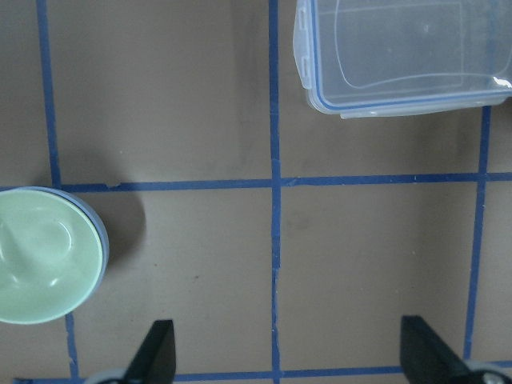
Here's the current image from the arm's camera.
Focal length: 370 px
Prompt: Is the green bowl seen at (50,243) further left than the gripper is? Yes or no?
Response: yes

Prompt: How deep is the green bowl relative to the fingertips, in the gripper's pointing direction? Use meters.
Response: roughly 0.255 metres

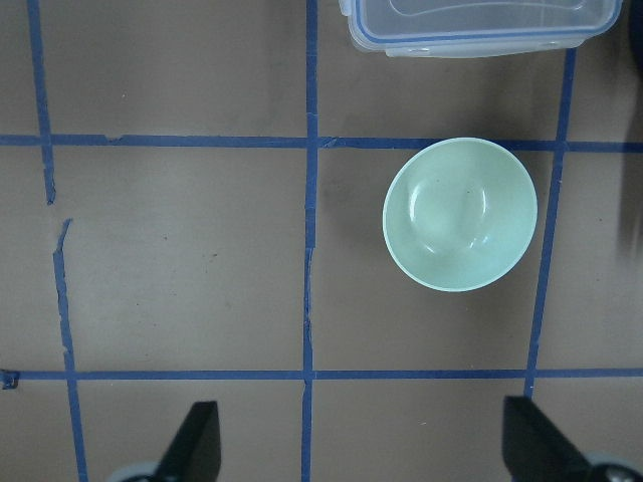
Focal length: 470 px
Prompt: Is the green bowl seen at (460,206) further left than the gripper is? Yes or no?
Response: no

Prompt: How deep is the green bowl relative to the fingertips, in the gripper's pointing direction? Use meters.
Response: roughly 0.299 metres

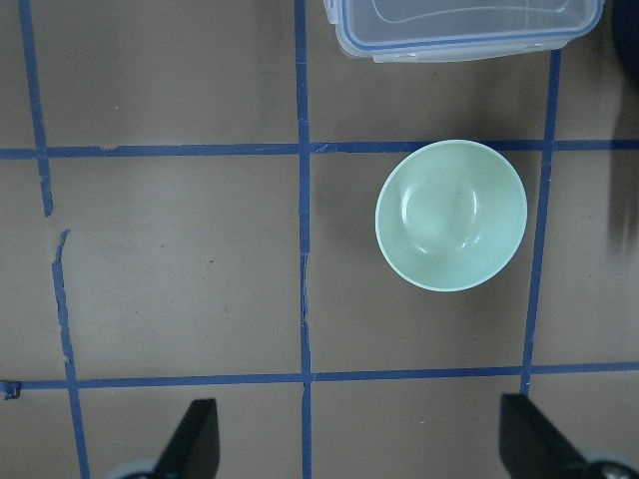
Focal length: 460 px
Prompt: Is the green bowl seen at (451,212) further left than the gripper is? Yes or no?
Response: no

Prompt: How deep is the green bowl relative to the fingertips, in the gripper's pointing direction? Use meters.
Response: roughly 0.303 metres

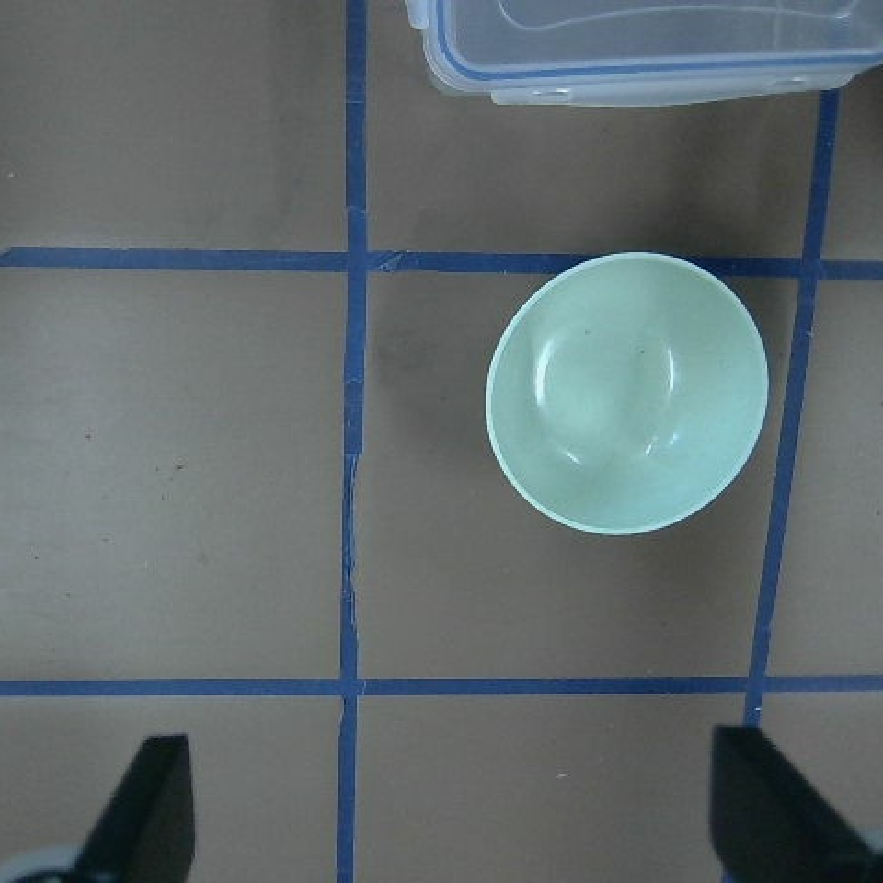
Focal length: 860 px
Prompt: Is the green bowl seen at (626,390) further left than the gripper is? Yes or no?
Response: no

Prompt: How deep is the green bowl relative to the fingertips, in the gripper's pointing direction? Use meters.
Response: roughly 0.300 metres

